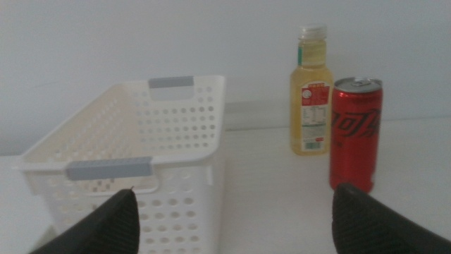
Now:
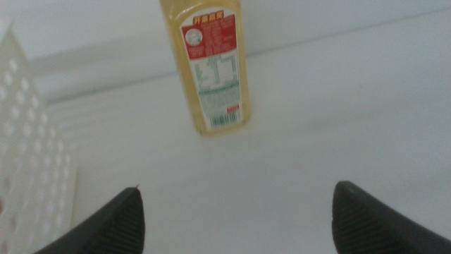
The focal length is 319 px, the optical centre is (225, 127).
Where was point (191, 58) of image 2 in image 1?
[302, 104]
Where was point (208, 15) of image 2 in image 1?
[316, 84]
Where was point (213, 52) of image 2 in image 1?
[315, 103]
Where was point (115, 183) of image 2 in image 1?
[244, 171]
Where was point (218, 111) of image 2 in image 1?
[310, 139]
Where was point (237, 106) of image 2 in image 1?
[322, 138]
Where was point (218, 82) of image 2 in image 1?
[314, 121]
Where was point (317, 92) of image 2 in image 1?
hidden
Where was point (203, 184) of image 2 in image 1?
[296, 179]
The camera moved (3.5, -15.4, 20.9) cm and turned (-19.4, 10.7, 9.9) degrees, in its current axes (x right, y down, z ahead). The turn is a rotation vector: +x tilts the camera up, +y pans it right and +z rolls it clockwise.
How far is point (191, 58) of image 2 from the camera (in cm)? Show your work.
Match in image 1: (302, 104)
Lens distortion: small
Corrected for the turn = (302, 104) rotated by (19.4, -10.7, -9.9) degrees = (230, -18)
Parallax in y = -18 - 58 = -76 px
Pixels from centre = -18 - 127 = -145 px
Depth = (focal length * move down - pixels from centre * move ahead) / parallax = (319 * (-15.4) - (-145) * 20.9) / (-76) = (-4912.6 - (-3030.5)) / (-76) = -1882.1 / (-76) = 24.8 cm
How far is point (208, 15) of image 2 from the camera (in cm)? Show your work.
Match in image 1: (316, 84)
Lens distortion: small
Corrected for the turn = (316, 84) rotated by (19.4, -10.7, -9.9) degrees = (241, -44)
Parallax in y = -44 - 15 = -59 px
Pixels from centre = -44 - 127 = -171 px
Depth = (focal length * move down - pixels from centre * move ahead) / parallax = (319 * (-15.4) - (-171) * 20.9) / (-59) = (-4912.6 - (-3573.9)) / (-59) = -1338.7 / (-59) = 22.7 cm
